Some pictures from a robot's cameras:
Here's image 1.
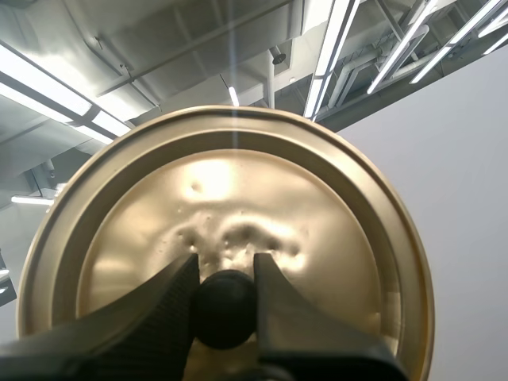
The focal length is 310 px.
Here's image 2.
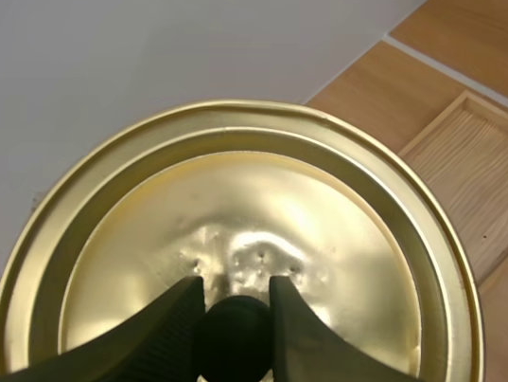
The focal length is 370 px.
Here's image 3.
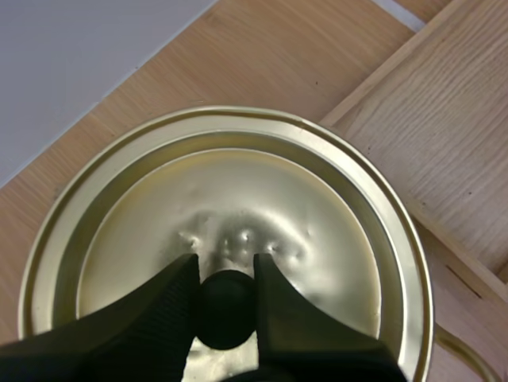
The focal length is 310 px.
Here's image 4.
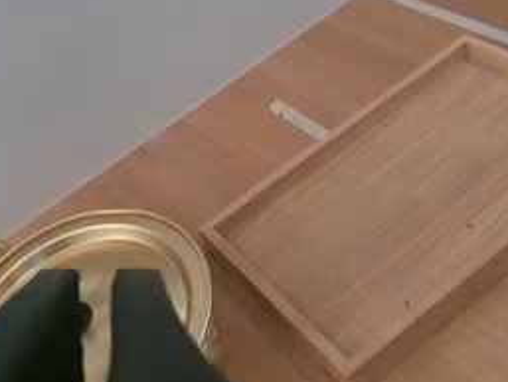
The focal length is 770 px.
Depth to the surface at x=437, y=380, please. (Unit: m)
0.44 m

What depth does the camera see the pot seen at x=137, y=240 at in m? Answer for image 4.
0.48 m

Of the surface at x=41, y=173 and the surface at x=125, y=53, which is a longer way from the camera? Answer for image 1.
The surface at x=41, y=173

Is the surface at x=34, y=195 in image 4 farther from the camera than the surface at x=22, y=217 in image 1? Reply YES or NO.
NO

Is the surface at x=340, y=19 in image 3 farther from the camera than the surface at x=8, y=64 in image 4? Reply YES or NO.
NO

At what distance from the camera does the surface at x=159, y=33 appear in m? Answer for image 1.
2.00 m

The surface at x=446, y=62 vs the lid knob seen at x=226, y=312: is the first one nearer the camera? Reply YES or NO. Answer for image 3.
NO

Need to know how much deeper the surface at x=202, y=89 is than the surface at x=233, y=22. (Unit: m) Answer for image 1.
0.87 m

